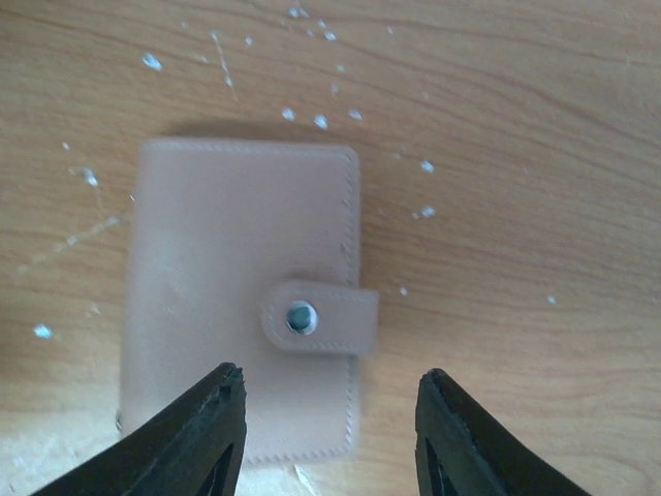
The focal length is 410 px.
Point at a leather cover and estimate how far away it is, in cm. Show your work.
Pixel: (246, 226)
Edge pixels: (128, 294), (376, 309)
Size in pixels = √((376 − 128)² + (309 − 294)²) = 248 px
Physical size ≈ 8.0 cm
Distance from the camera = focal length × physical size / size in pixels = 410 × 8.0 / 248 = 13.2 cm
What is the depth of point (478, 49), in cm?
16.4
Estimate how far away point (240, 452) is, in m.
0.089
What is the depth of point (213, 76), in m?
0.148
